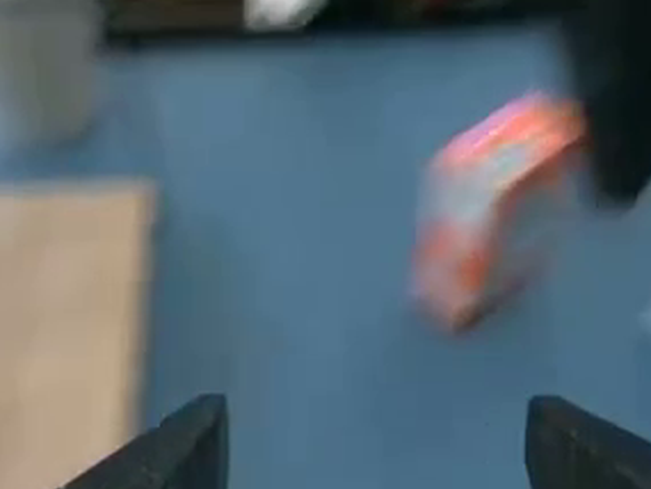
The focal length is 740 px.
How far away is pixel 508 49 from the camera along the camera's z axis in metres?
0.622

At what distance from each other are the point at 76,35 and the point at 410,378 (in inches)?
12.08

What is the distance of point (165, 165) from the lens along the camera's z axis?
53.7cm

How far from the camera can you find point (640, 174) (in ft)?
0.760

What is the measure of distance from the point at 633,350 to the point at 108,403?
309mm

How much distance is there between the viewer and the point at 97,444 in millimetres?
362

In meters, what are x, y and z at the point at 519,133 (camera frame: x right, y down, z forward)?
(0.100, -0.057, 0.389)

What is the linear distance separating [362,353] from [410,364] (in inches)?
1.16

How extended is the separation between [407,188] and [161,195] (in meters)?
0.173

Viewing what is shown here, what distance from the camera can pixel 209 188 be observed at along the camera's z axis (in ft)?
1.718

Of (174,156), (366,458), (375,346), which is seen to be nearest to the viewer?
(366,458)

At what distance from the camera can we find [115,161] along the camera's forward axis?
54.0 cm

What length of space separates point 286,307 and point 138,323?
0.096 metres

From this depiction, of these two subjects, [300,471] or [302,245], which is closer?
[300,471]

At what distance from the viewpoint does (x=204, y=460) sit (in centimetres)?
8.6

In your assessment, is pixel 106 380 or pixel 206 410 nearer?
pixel 206 410

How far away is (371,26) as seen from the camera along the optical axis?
24.91 inches

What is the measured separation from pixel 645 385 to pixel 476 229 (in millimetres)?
151

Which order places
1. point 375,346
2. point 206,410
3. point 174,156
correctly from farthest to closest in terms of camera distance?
point 174,156, point 375,346, point 206,410

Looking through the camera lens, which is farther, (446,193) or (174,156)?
(174,156)

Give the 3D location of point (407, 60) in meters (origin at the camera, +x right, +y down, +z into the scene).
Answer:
(0.066, -0.148, 0.612)

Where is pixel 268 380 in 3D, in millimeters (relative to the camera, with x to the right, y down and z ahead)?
(-34, 80, 432)

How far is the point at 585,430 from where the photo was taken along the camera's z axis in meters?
0.090
